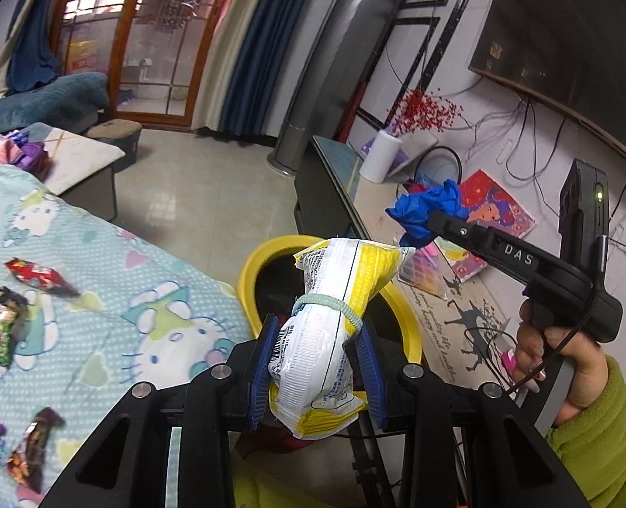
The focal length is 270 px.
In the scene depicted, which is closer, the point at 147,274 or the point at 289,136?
the point at 147,274

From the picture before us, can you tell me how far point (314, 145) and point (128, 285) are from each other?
1.068 m

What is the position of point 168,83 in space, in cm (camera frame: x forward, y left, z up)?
(164.5, 118.0, 140.4)

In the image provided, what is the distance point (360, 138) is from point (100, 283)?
1.690 meters

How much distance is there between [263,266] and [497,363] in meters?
0.575

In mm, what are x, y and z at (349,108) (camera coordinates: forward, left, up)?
(1639, -250, 1001)

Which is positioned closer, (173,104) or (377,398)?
(377,398)

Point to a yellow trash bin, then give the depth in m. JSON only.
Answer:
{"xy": [262, 264], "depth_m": 0.343}

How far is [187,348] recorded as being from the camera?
0.185 m

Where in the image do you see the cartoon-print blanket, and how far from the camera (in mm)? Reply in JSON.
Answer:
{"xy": [109, 312], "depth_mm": 180}

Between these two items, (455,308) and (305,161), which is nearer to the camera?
(455,308)

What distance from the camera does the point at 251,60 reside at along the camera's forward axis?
1414mm

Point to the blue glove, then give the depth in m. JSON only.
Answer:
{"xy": [427, 207], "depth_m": 0.213}

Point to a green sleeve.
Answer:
[597, 425]

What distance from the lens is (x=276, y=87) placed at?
5.635 feet

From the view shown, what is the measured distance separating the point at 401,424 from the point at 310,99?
1.742 meters

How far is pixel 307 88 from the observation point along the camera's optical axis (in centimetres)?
145.4

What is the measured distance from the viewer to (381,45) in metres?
1.367

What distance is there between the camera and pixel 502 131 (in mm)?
669

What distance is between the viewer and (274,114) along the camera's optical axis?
73.37 inches

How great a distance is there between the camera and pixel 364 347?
95 millimetres
